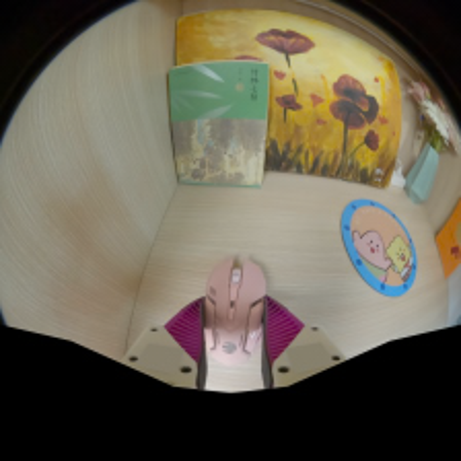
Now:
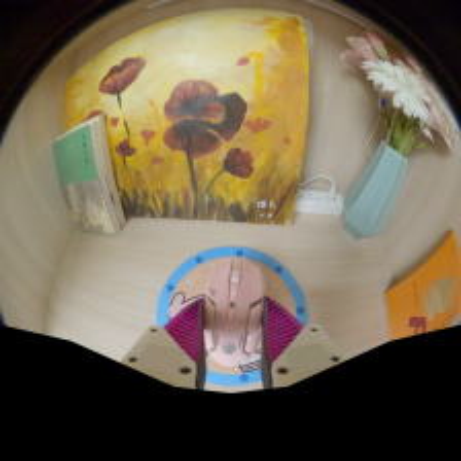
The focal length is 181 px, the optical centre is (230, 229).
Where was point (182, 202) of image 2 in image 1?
[331, 161]
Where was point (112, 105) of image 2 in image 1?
[277, 60]
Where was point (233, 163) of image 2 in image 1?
[369, 139]
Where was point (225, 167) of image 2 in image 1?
[365, 141]
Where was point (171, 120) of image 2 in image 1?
[337, 96]
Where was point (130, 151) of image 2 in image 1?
[295, 106]
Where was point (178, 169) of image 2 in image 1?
[335, 133]
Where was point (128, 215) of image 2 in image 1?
[269, 168]
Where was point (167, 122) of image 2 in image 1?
[334, 96]
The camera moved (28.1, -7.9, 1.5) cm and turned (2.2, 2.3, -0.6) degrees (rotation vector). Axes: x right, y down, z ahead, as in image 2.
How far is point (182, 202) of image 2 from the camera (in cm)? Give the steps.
Match in image 1: (331, 161)
Lens distortion: too large to triangulate
Estimated depth ≈ 31.0 cm
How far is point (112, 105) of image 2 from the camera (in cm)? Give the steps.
Match in image 1: (277, 60)
Lens distortion: too large to triangulate
Estimated depth ≈ 19.4 cm
